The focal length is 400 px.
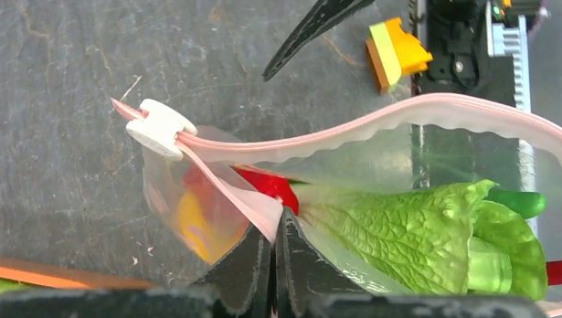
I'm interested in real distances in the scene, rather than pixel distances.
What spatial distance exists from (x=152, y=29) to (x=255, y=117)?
0.680 ft

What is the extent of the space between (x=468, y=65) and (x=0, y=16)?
69.4cm

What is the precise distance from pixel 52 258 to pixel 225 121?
0.984 ft

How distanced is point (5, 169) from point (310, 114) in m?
0.447

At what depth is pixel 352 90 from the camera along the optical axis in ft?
1.670

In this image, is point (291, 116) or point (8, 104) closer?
point (291, 116)

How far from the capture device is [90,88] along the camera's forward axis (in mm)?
569

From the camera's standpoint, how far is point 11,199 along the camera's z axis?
1.829ft

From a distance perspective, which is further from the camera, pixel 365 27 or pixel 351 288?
pixel 365 27

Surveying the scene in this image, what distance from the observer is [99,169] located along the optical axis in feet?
1.785

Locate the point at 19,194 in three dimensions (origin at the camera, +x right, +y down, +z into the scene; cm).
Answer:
(-37.2, 5.0, 55.7)

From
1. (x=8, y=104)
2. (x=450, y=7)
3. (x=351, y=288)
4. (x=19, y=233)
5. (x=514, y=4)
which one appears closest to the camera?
(x=351, y=288)

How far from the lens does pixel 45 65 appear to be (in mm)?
588

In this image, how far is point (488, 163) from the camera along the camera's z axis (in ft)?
1.525

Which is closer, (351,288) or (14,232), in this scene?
(351,288)

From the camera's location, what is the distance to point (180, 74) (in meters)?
0.550

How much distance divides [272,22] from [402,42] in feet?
0.582

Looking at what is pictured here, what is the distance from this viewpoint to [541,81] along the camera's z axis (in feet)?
1.549

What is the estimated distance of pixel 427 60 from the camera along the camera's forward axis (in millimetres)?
475

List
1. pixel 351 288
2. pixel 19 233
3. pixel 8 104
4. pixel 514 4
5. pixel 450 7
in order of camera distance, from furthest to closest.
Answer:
pixel 8 104 > pixel 19 233 > pixel 514 4 > pixel 450 7 > pixel 351 288

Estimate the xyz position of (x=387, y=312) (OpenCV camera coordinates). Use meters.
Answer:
(0.009, 0.013, 0.032)

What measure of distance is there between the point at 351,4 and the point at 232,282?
134 mm

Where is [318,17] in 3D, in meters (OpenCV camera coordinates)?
(0.016, -0.061, 0.172)
